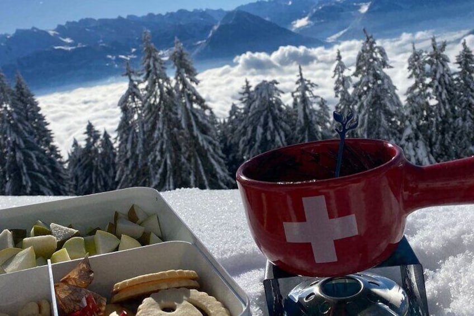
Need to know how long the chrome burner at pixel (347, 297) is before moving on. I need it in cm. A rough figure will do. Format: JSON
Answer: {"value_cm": 8}
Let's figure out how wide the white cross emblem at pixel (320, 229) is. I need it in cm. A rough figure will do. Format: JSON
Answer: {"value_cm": 5}
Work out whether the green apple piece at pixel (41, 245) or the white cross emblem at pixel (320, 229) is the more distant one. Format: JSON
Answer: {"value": "green apple piece"}
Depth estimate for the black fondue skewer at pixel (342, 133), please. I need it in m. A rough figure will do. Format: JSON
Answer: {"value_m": 0.51}
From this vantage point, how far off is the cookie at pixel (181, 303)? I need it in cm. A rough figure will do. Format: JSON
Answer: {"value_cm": 48}
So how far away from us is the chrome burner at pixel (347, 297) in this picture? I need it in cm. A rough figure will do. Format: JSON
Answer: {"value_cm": 51}
